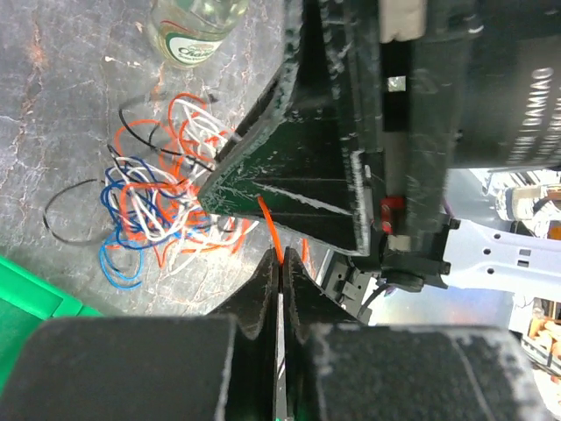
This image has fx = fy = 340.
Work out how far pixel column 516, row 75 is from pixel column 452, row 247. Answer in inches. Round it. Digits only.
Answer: 12
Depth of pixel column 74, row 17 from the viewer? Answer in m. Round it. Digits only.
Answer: 0.31
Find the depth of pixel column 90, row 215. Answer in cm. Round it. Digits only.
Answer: 31
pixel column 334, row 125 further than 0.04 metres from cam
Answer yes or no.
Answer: yes
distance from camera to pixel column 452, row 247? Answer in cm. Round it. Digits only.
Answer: 34
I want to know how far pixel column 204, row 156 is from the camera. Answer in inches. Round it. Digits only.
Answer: 15
